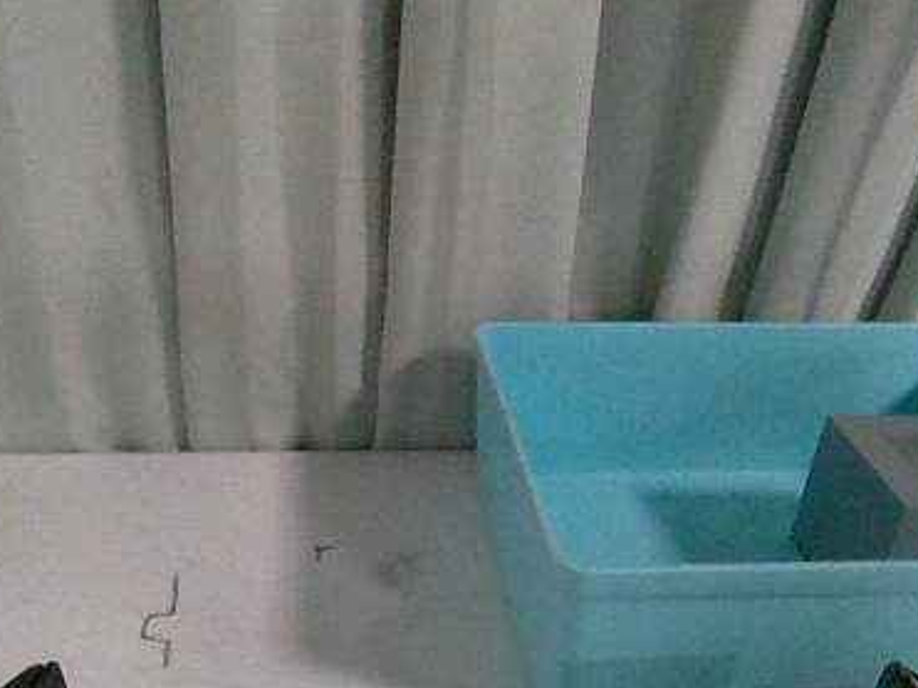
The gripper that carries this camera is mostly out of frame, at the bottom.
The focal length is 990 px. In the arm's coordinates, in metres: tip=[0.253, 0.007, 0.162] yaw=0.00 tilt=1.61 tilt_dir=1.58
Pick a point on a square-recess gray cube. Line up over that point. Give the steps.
Square-recess gray cube: at (906, 488)
Where the gripper would land: below the image
Error right in the image ≈ 0.251 m
Error up in the image ≈ 0.320 m
Image right, in the arm's axes = (cos(yaw), sin(yaw)) = (cos(0.00), sin(0.00)) = (1.000, 0.000)
Image up, in the arm's axes = (-sin(yaw), cos(yaw)) = (0.000, 1.000)
Move = error right * image right + error up * image up = 0.251 * (1.000, 0.000) + 0.320 * (0.000, 1.000) = (0.251, 0.320) m
Goal = tip + move = (0.253, 0.007) + (0.251, 0.320) = (0.504, 0.327) m
Distance to move = sqrt(0.251^2 + 0.320^2) = 0.407 m
Already lined up (within 0.02 m)? 0.407 >= 0.02, so no
